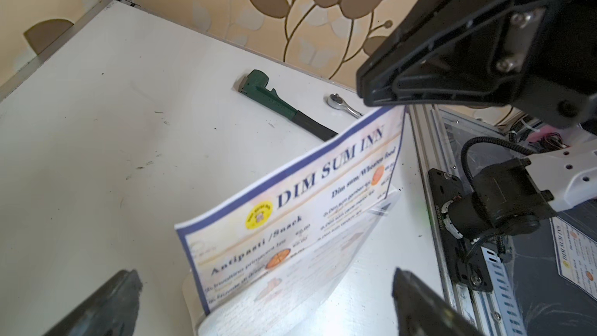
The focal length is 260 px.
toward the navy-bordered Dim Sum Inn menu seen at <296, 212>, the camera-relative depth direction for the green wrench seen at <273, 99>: closer
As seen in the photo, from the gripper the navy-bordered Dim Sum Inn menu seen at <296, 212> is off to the right.
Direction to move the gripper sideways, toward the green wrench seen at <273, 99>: right.
